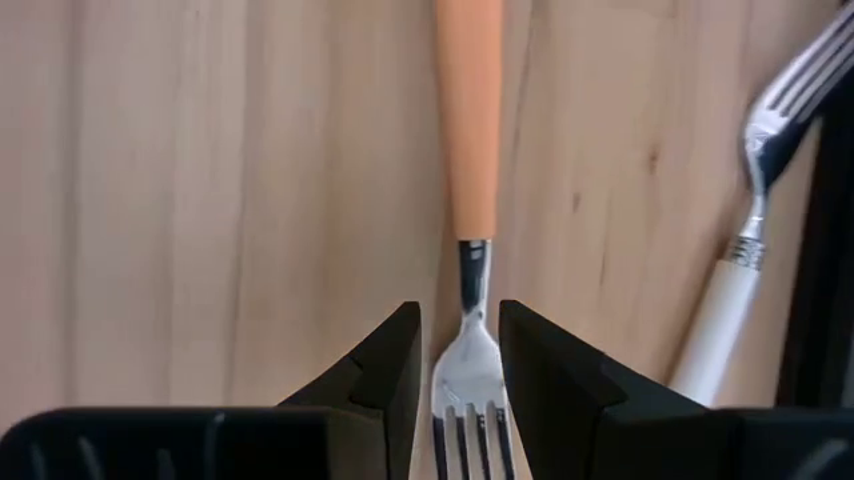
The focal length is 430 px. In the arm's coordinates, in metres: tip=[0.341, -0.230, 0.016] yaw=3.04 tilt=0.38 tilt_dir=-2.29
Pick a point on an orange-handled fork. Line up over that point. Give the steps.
Orange-handled fork: at (466, 159)
Where the gripper would land: (444, 300)
Gap right in the picture: about 0.003 m
Gap up in the picture: about 0.040 m
Picture right, in the arm's axes = (cos(yaw), sin(yaw)) = (cos(3.04), sin(3.04)) = (-0.995, 0.101)
Picture up, in the arm's axes = (-sin(yaw), cos(yaw)) = (-0.101, -0.995)
Move = gap right * picture right + gap up * picture up = 0.003 * (-0.995, 0.101) + 0.040 * (-0.101, -0.995) = (-0.007, -0.039) m
New position = tip + move = (0.341, -0.230) + (-0.007, -0.039) = (0.334, -0.269) m
Distance to move = sqrt((-0.007)^2 + (-0.039)^2) = 0.040 m
Lined up already (within 0.02 m)? 0.040 >= 0.02, so no
